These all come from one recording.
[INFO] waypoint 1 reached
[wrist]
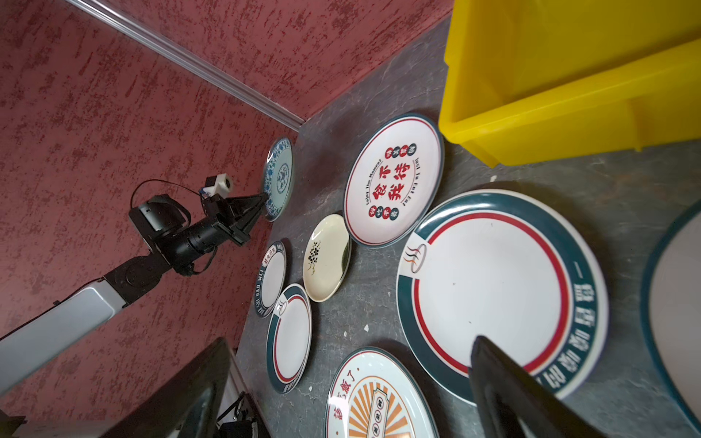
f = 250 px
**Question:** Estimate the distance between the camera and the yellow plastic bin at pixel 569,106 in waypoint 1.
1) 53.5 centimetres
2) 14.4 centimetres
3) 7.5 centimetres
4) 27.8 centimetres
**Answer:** 2)

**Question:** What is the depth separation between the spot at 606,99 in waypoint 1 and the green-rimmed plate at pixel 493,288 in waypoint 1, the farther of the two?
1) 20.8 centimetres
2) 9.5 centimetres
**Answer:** 2)

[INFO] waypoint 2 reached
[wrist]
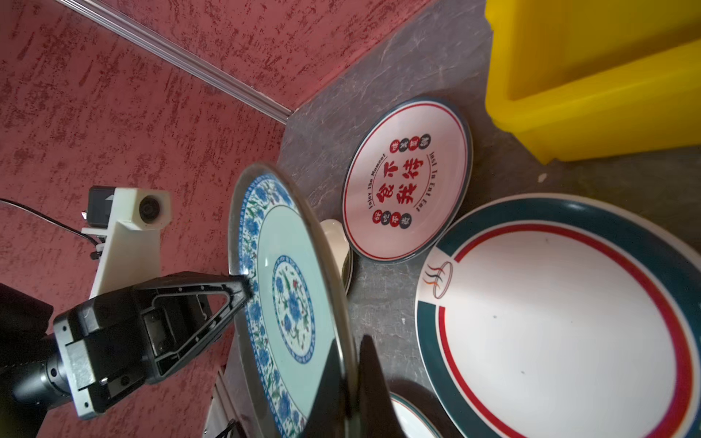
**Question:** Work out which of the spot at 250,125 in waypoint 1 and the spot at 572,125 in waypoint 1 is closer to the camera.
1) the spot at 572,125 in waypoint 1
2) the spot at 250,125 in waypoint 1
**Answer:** 1)

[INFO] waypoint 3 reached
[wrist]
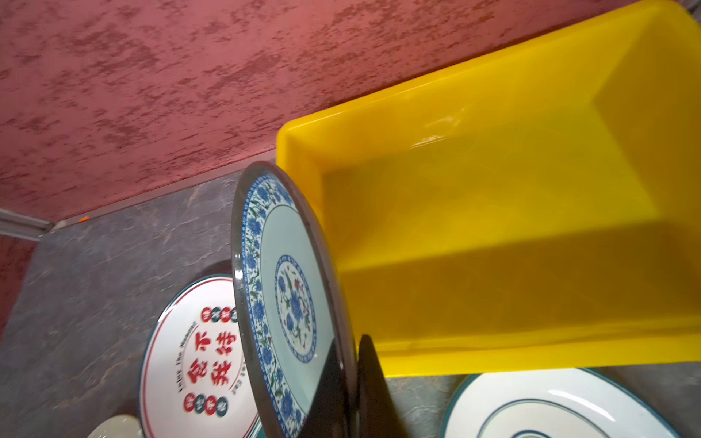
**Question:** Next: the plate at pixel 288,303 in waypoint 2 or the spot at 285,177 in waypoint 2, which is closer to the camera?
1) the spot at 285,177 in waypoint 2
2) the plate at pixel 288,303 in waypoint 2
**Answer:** 1)

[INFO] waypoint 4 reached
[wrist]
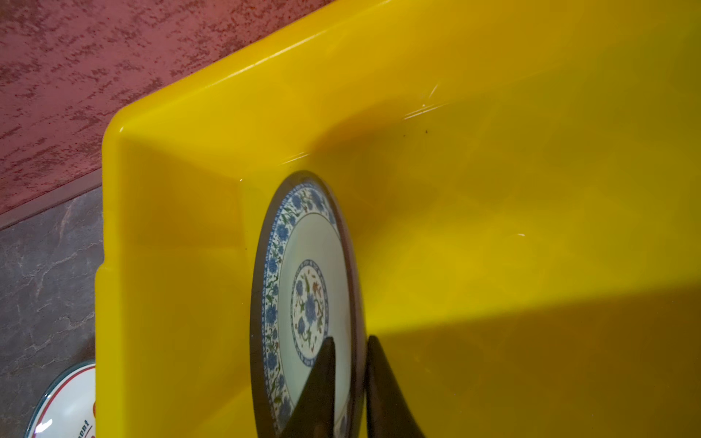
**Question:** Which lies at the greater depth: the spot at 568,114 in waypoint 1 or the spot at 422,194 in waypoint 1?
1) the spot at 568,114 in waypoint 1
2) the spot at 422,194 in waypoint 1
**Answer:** 2)

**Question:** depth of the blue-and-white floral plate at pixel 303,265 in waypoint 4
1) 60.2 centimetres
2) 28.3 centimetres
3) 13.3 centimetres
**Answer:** 3)

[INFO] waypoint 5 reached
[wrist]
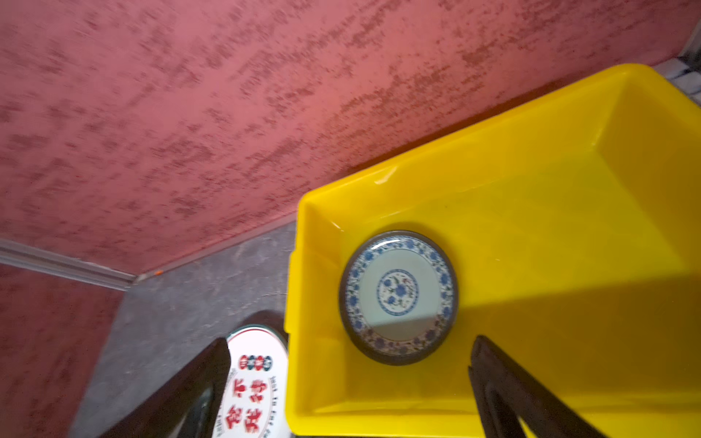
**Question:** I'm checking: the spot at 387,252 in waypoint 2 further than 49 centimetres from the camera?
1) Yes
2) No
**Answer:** 2)

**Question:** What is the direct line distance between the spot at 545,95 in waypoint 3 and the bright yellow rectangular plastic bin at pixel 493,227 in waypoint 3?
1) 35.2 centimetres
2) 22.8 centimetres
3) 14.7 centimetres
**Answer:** 3)

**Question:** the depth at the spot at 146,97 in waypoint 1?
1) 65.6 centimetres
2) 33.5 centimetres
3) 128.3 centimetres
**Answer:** 1)

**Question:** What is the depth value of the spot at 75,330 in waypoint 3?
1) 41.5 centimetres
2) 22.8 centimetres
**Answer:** 1)

